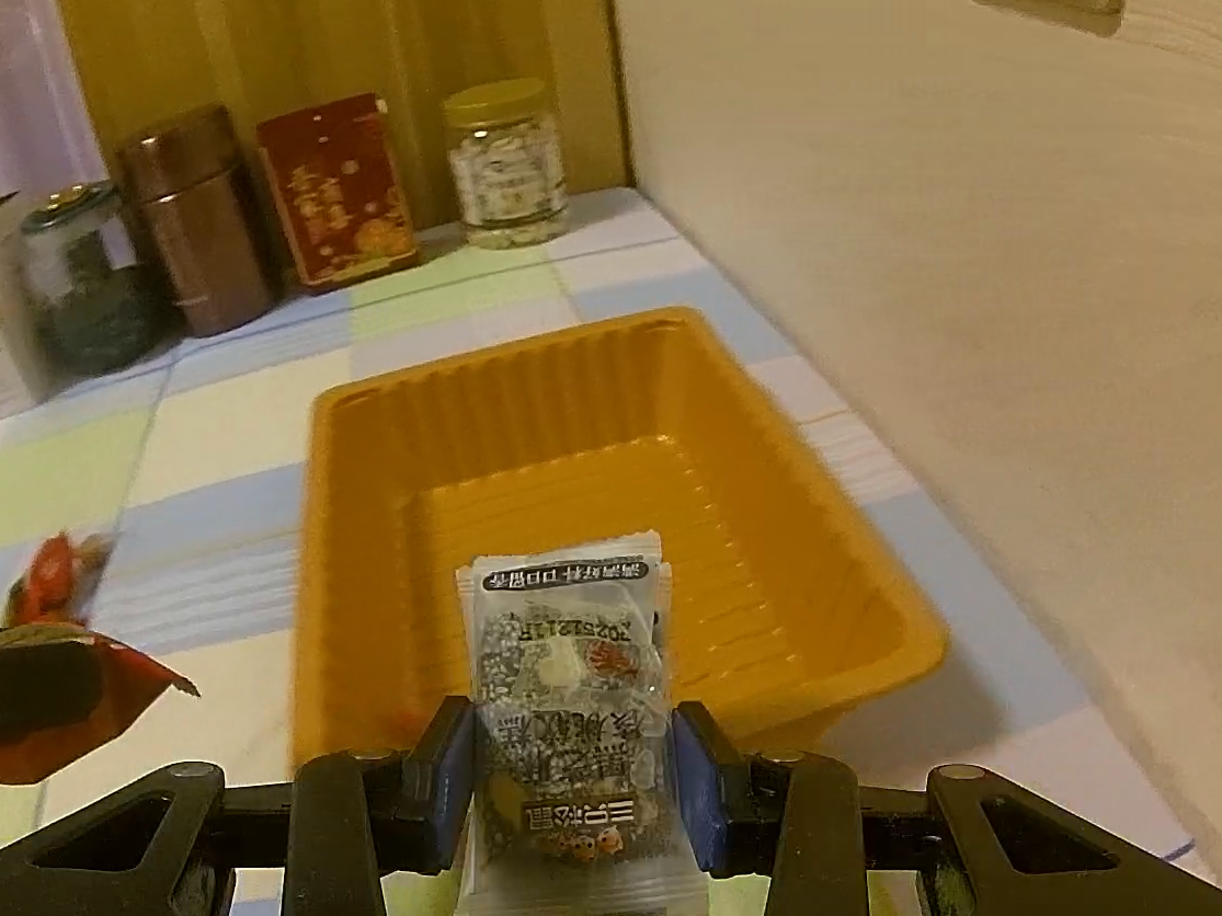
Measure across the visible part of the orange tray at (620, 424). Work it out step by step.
Actual span: about 22.7 cm
Edge pixels: (303, 543), (867, 522)
Apparent span = sqrt((867 - 303)^2 + (543 - 522)^2) = 564 px
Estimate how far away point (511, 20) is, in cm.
66.1
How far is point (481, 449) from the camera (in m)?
0.447
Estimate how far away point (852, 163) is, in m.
0.380
